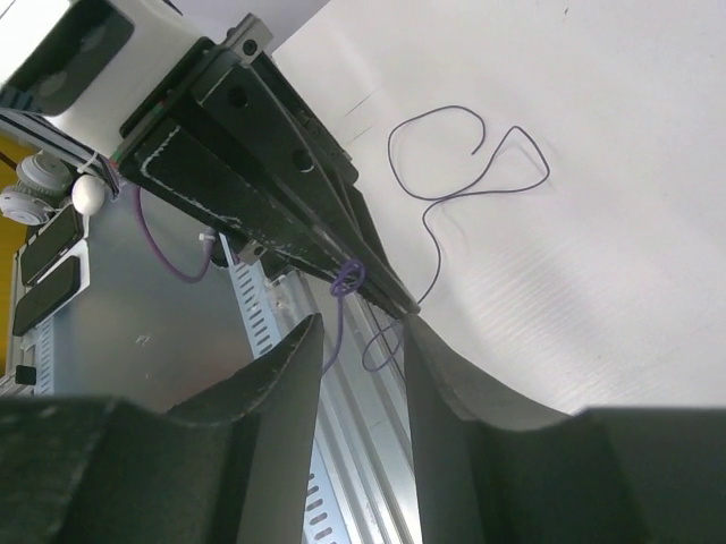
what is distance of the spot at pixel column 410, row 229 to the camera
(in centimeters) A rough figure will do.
41 cm

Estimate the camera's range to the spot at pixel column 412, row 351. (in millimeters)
129 mm

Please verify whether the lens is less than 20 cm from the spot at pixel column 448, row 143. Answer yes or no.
no

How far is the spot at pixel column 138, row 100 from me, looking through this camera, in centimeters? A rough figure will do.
15 cm

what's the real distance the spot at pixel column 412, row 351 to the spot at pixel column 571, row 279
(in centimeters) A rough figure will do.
25 cm

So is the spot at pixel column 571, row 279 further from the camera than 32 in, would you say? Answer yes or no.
no

